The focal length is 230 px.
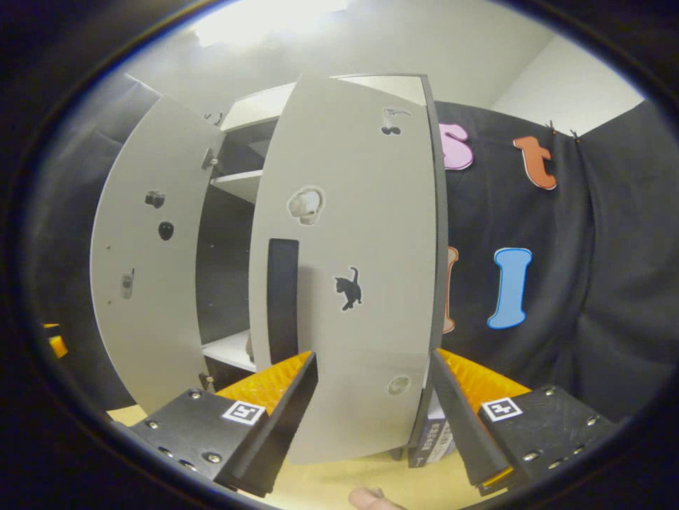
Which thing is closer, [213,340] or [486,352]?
[213,340]

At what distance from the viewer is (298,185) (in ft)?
0.864

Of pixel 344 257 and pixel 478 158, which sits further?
pixel 478 158

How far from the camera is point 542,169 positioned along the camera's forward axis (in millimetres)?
532

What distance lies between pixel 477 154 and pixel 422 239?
592 millimetres

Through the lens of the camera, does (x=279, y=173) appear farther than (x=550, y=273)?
No

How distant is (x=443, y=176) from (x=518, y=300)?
59.7 cm

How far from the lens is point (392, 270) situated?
0.289m

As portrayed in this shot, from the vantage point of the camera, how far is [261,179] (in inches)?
9.84

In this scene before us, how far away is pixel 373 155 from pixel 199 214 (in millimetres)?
391

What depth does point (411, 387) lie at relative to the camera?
284 mm

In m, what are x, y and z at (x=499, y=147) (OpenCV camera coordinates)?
(0.560, -0.455, 0.576)

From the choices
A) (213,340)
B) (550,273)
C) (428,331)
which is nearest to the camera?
(428,331)

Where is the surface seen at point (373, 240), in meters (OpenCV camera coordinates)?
(0.043, -0.021, 0.286)

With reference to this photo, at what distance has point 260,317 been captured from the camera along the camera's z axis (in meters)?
0.242

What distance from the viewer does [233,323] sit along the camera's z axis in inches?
22.61

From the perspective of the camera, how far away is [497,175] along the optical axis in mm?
583

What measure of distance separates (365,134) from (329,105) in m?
0.080

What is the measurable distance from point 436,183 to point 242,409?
0.358 metres

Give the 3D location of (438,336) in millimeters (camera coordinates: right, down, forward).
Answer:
(143, 136, 288)

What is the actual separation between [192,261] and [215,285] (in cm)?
11.9

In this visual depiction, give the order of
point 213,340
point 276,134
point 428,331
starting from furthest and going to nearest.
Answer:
point 213,340 → point 428,331 → point 276,134

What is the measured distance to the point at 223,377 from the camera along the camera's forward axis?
1.500ft
